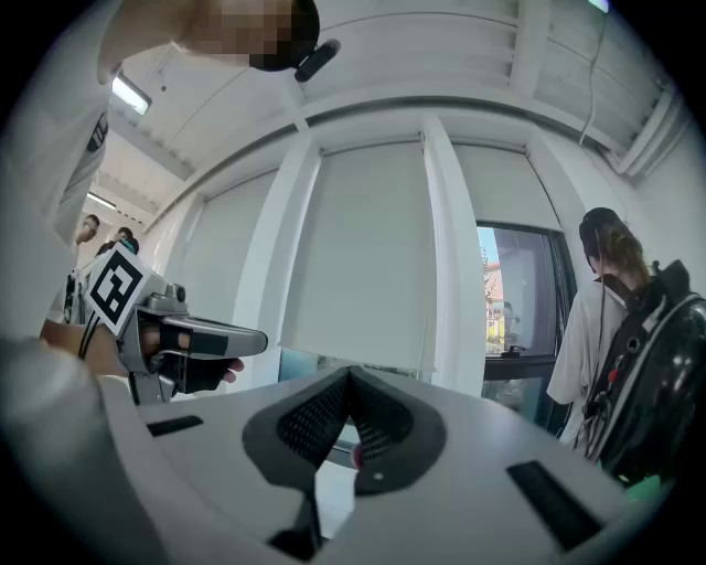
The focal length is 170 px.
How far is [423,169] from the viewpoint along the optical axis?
0.862 m

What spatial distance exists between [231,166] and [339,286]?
1.866 metres

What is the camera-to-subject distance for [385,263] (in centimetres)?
76.2

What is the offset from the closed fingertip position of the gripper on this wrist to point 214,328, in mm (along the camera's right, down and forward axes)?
(-115, -14, 14)

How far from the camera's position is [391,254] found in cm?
76.7

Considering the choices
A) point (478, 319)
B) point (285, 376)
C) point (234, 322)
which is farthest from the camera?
point (285, 376)

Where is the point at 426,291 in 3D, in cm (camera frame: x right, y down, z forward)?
(31.2, 3.3, 67.8)

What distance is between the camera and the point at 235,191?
142.5 cm

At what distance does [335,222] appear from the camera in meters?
0.905

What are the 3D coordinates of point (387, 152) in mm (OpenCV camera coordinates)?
(241, -917, 976)

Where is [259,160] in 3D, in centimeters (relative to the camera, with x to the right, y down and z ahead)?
(-91.3, -121.1, 128.8)

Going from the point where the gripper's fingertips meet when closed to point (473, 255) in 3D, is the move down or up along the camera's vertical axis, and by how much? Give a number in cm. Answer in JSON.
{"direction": "up", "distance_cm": 14.9}

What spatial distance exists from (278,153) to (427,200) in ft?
4.560

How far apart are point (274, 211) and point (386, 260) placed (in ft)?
2.190

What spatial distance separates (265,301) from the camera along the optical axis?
70.7cm

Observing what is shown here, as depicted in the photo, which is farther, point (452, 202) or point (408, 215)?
point (408, 215)

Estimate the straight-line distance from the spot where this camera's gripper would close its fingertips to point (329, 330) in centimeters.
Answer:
66.5

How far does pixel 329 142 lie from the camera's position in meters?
1.103

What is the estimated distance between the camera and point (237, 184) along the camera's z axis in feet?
4.762

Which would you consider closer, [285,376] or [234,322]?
[234,322]

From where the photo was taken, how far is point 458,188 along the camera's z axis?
22.21 inches

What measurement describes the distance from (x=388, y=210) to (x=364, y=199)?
0.170 m

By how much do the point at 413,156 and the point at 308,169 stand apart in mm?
716

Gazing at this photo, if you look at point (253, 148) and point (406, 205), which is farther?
point (253, 148)

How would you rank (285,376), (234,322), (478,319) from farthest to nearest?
(285,376) > (234,322) > (478,319)

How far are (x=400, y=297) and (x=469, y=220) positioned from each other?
409 millimetres

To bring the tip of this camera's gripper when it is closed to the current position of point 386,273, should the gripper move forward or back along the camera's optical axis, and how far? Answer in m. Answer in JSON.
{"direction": "forward", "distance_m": 0.641}
